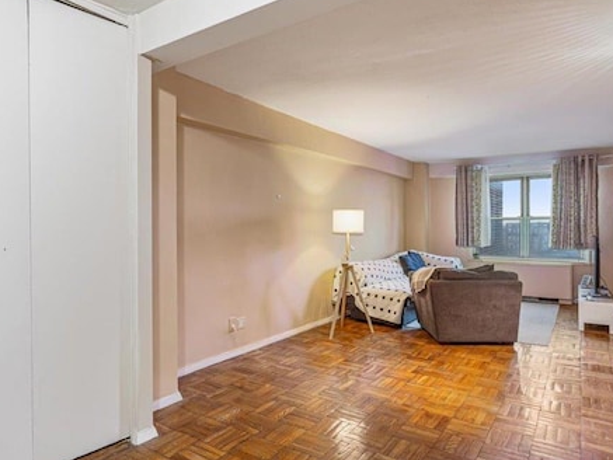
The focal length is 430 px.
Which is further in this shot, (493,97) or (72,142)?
(493,97)

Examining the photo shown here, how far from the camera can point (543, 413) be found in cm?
273

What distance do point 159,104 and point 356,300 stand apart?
3.29 metres

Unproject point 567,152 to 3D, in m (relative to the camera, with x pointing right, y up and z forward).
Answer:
(3.83, 1.14, 6.41)

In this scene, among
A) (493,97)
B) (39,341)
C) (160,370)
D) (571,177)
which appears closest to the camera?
(39,341)

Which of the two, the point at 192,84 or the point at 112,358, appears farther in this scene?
the point at 192,84

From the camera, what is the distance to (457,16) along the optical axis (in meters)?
2.28

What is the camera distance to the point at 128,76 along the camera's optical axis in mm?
2316

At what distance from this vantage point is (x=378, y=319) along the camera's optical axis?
16.8 ft

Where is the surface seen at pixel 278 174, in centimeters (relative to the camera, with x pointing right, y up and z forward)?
(-30, 58, 446)

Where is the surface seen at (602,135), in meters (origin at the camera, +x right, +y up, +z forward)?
(3.61, 1.16, 5.34)

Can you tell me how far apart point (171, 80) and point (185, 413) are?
2242mm

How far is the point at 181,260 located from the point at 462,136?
12.2 feet

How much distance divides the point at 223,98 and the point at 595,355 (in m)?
4.01

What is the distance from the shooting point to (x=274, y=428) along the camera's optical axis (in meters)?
2.51

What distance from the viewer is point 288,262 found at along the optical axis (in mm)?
4599

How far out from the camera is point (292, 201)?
4.68m

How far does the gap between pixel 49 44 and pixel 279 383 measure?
8.52 feet

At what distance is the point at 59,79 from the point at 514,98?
11.3 ft

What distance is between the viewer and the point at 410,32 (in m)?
2.48

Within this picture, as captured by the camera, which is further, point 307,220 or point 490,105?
point 307,220

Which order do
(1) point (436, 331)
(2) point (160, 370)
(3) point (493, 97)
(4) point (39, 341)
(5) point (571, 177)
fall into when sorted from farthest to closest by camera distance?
(5) point (571, 177)
(1) point (436, 331)
(3) point (493, 97)
(2) point (160, 370)
(4) point (39, 341)

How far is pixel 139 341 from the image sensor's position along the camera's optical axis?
92.1 inches
